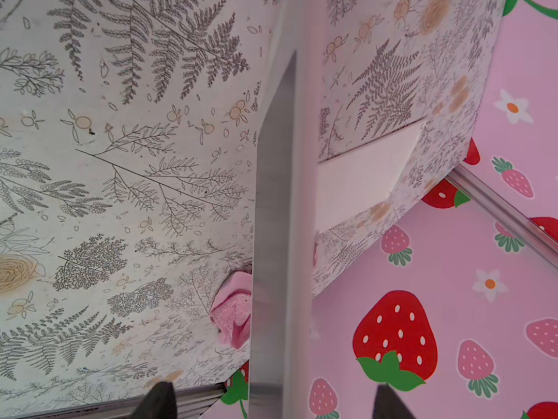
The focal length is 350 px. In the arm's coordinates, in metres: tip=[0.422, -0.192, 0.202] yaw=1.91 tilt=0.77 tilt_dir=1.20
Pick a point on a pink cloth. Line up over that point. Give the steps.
Pink cloth: at (232, 302)
Spot straight below the gripper: (72, 55)
Error right in the image ≈ 0.036 m
Error up in the image ≈ -0.349 m
Image right, in the arm's axes = (cos(yaw), sin(yaw)) = (cos(1.91), sin(1.91)) = (-0.333, 0.943)
Image up, in the arm's axes = (-sin(yaw), cos(yaw)) = (-0.943, -0.333)
Move = error right × image right + error up × image up = 0.036 × (-0.333, 0.943) + (-0.349) × (-0.943, -0.333) = (0.317, 0.150) m
Goal = tip + move = (0.422, -0.192) + (0.317, 0.150) = (0.739, -0.042) m
Distance to move = √(0.317² + 0.150²) = 0.351 m
Lined up before moving (within 0.02 m)? 0.351 ≥ 0.02, so no
